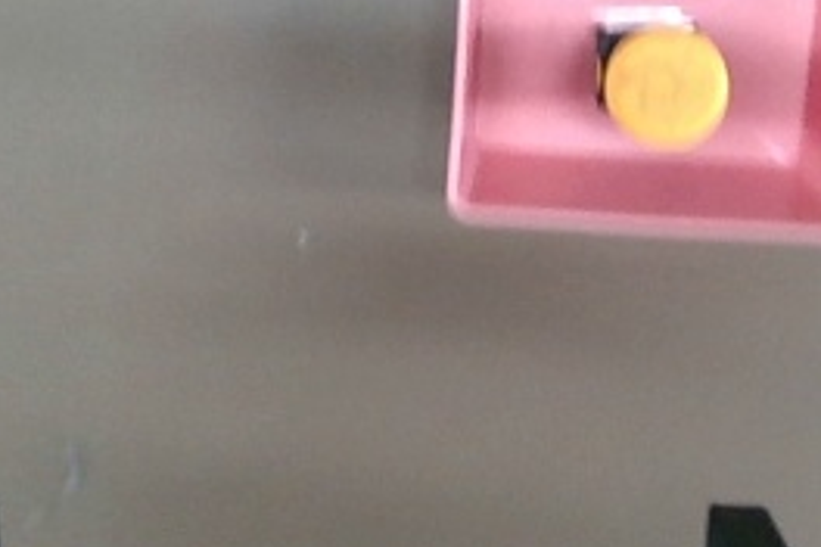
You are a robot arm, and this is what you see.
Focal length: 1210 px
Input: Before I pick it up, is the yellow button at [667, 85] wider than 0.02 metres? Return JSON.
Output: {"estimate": true}
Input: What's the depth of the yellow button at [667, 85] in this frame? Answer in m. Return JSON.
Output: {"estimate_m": 0.382}
